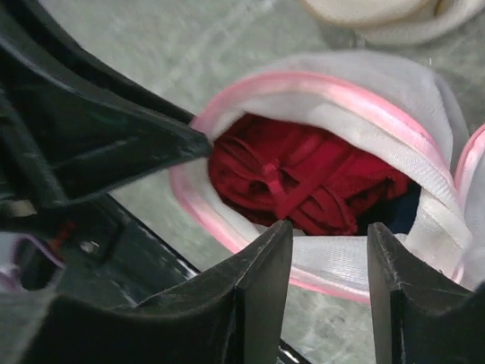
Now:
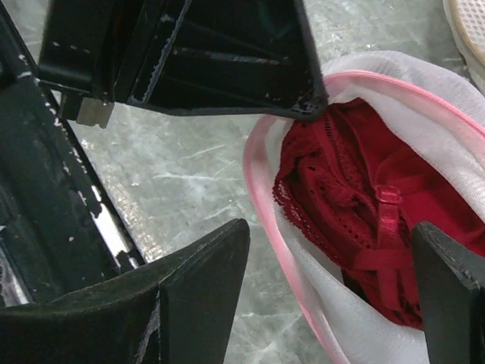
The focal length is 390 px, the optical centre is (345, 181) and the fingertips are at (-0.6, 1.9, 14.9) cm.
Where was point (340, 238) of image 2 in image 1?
[260, 211]
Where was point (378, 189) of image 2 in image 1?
[264, 167]
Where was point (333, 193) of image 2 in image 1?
[240, 189]
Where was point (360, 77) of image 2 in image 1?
[227, 100]
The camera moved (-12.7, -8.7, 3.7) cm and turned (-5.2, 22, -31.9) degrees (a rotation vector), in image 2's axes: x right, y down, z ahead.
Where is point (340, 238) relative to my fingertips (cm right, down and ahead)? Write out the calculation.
In image 1: (260, 211)
Lens distortion: small
With the camera's turn undone = (260, 211) rotated by (5.2, -22, 31.9) degrees = (94, 74)
Shift in x = 94 - 340 = -246 px
Pixels from centre = 94 - 345 = -251 px
Depth = (focal length * move right - pixels from centre * move ahead) / shift = (390 * (-12.7) - (-251) * 3.7) / (-246) = (-4953 - (-928.7)) / (-246) = -4024.3 / (-246) = 16.4 cm
Right of the camera = (x - centre x) * depth / focal length = (340 - 345) * 16.4 / 390 = -0.2 cm
Down from the camera = (y - centre y) * depth / focal length = (238 - 181) * 16.4 / 390 = 2.4 cm
From the fingertips = (right, down, depth) - fingertips = (-0.2, 2.4, 16.4) - (-0.6, 1.9, 14.9) = (0.4, 0.5, 1.5) cm
Would the fingertips close on that exact spot? maybe
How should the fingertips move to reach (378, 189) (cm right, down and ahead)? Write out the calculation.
In image 1: (264, 167)
Lens distortion: small
With the camera's turn undone = (264, 167) rotated by (5.2, -22, 31.9) degrees = (127, 33)
Shift in x = 127 - 378 = -251 px
Pixels from centre = 127 - 345 = -218 px
Depth = (focal length * move right - pixels from centre * move ahead) / shift = (390 * (-12.7) - (-218) * 3.7) / (-251) = (-4953 - (-806.6)) / (-251) = -4146.4 / (-251) = 16.5 cm
Right of the camera = (x - centre x) * depth / focal length = (378 - 345) * 16.5 / 390 = 1.4 cm
Down from the camera = (y - centre y) * depth / focal length = (189 - 181) * 16.5 / 390 = 0.3 cm
From the fingertips = (right, down, depth) - fingertips = (1.4, 0.3, 16.5) - (-0.6, 1.9, 14.9) = (2.0, -1.6, 1.6) cm
Would the fingertips close on that exact spot? no
